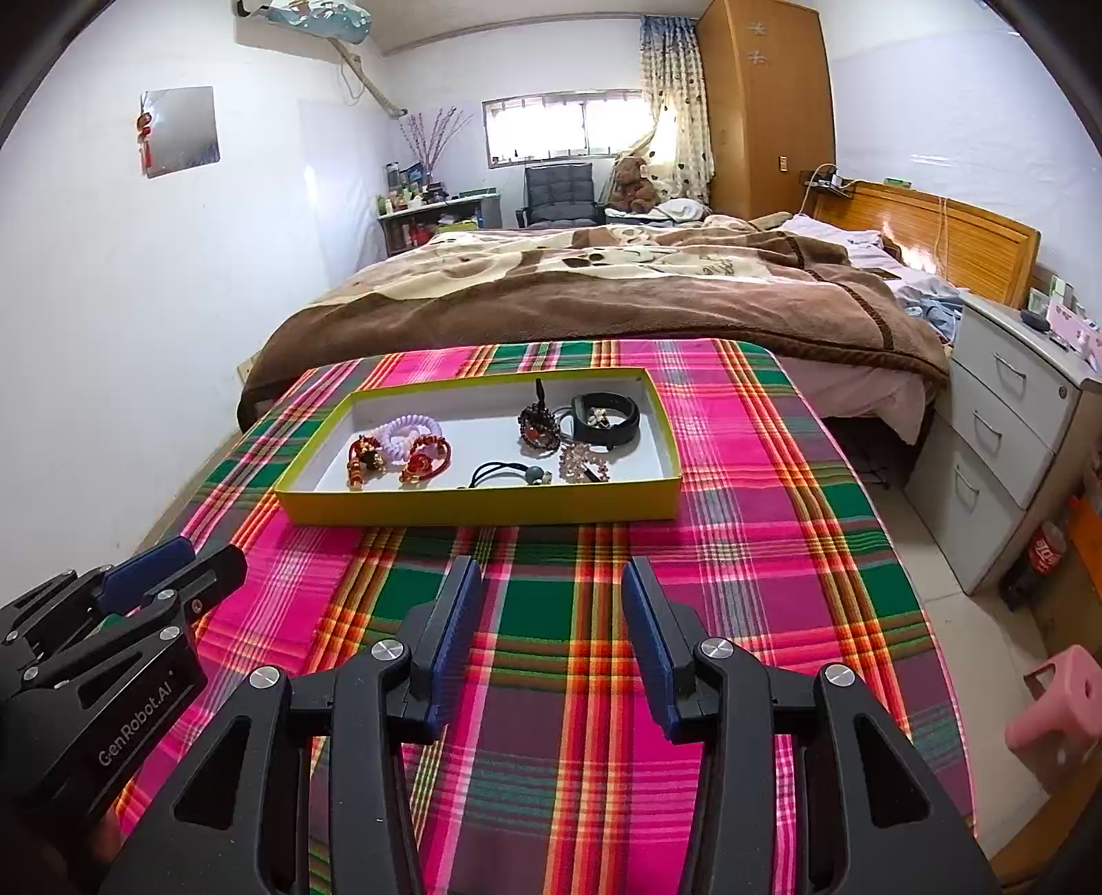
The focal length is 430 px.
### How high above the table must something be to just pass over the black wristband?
2.3 cm.

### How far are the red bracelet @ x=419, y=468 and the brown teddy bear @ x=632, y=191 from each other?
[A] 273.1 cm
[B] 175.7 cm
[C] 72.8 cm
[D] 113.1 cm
A

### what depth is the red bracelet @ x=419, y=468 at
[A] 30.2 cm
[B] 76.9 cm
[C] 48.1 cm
A

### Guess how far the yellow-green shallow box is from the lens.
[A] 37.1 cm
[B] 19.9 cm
A

